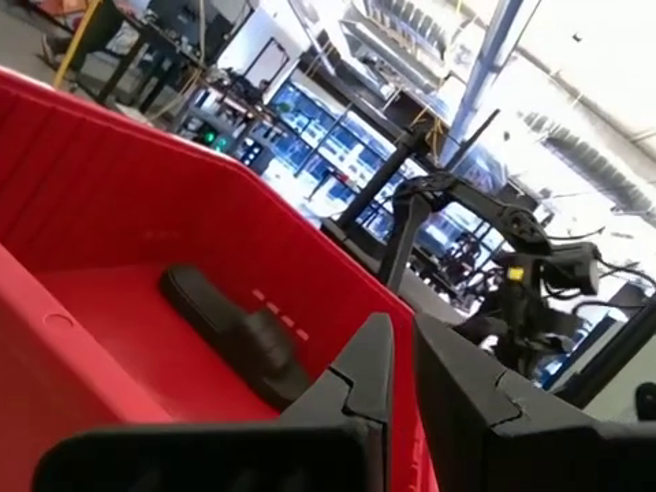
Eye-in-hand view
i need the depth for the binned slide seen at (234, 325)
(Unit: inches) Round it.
25 inches

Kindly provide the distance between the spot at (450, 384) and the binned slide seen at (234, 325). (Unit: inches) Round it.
23 inches

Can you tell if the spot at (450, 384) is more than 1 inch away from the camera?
Yes

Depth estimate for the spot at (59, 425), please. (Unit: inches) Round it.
6 inches

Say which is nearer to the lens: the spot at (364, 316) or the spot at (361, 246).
The spot at (364, 316)

